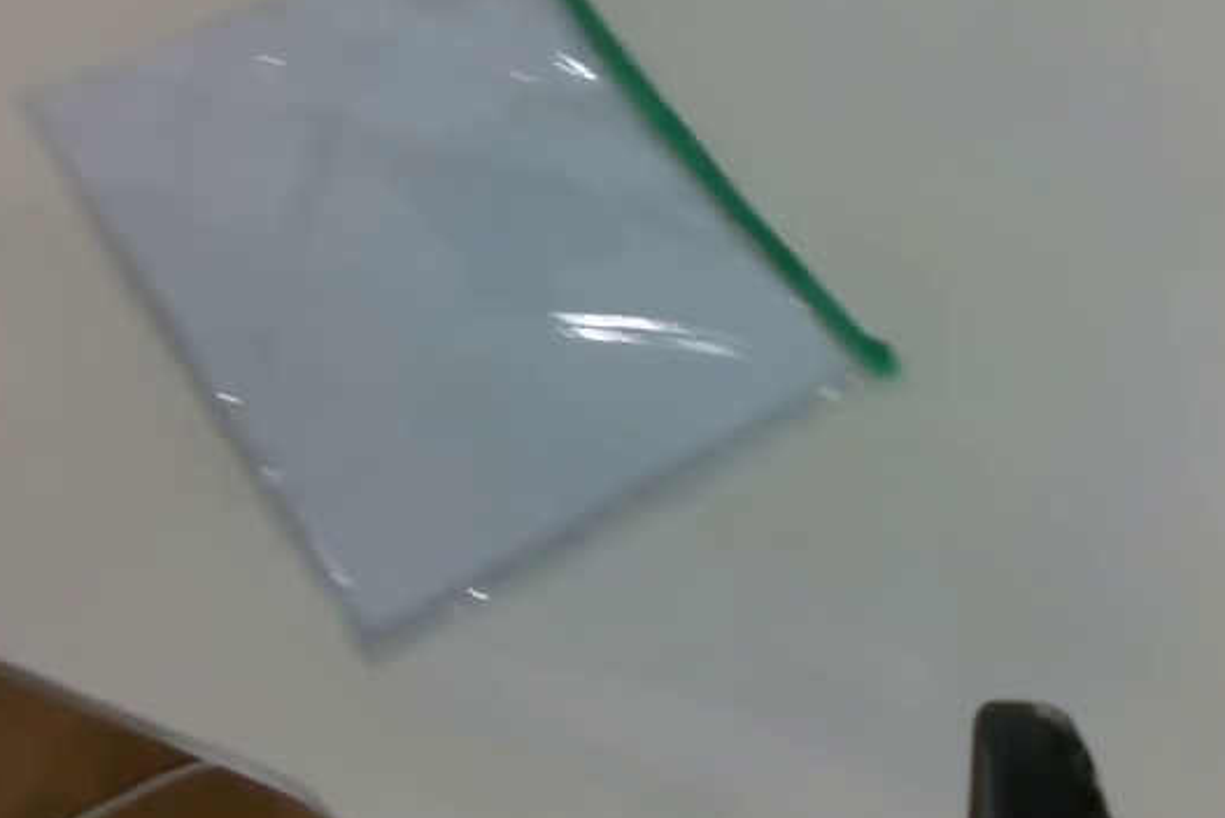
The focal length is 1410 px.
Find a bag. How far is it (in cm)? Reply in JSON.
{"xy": [434, 238], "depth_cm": 54.9}
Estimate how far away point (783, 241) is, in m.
0.563
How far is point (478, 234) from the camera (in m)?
0.551
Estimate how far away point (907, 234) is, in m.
0.570
